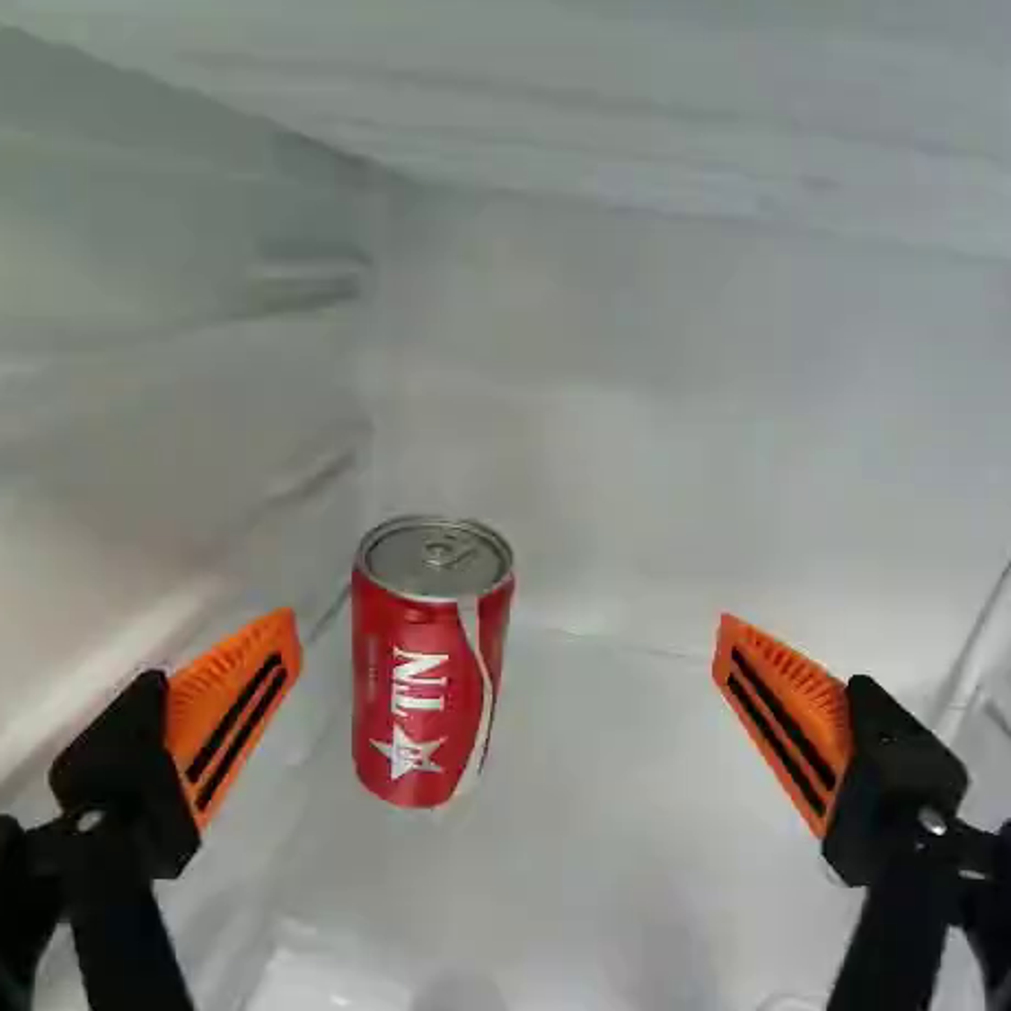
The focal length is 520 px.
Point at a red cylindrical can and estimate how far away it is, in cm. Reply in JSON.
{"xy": [431, 682], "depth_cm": 17.5}
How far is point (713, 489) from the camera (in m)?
0.287
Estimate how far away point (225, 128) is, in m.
0.155
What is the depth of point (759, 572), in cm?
30.0
